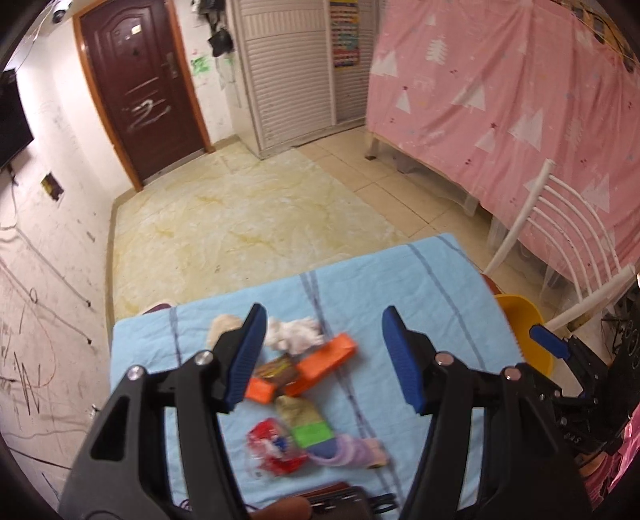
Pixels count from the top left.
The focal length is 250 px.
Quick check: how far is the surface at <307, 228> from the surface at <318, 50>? Around 1.46 m.
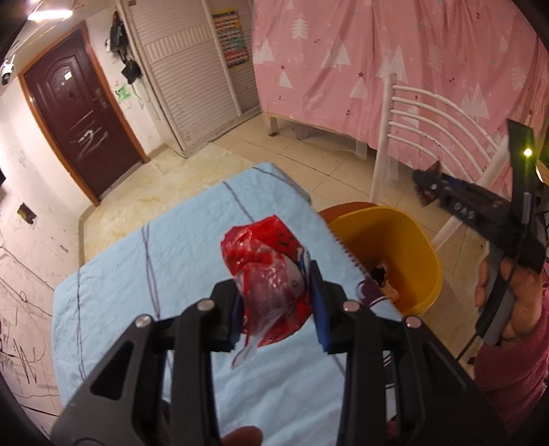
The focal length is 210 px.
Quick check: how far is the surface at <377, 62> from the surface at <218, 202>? Around 1.19 m.
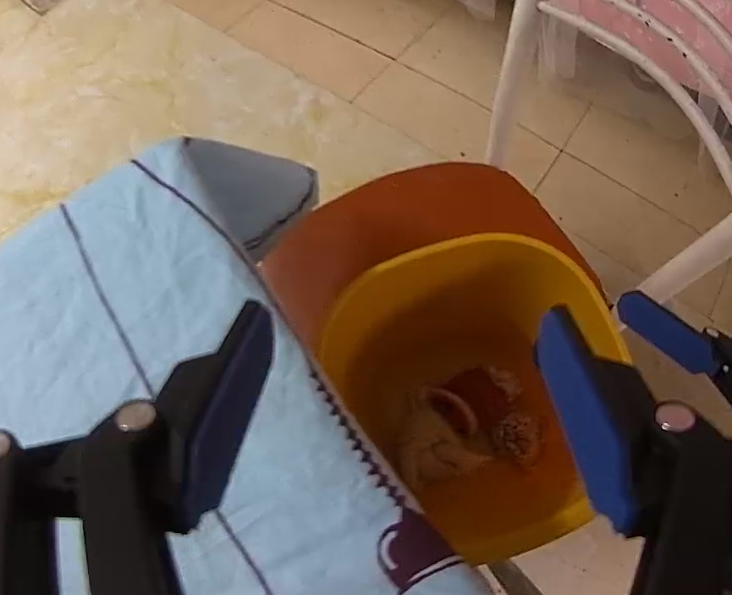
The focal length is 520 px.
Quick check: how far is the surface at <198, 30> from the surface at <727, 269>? Around 1.59 m.
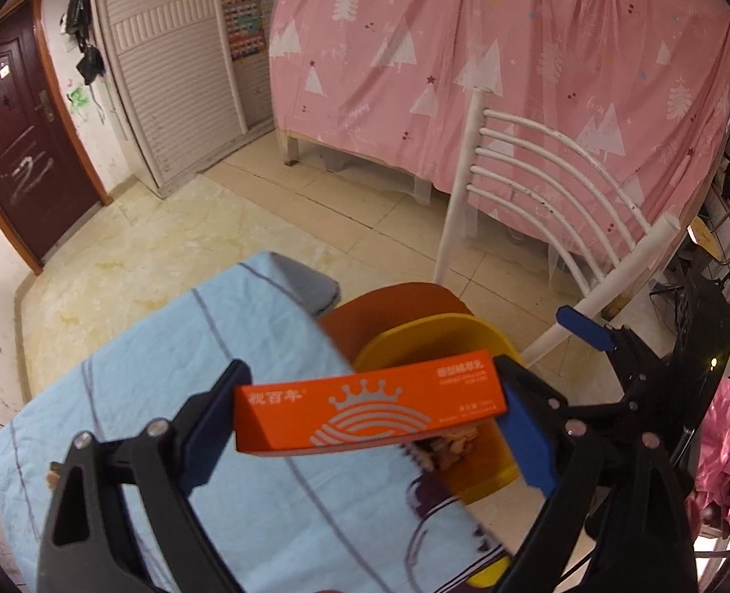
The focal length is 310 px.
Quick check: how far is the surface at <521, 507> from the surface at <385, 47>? Around 1.74 m.
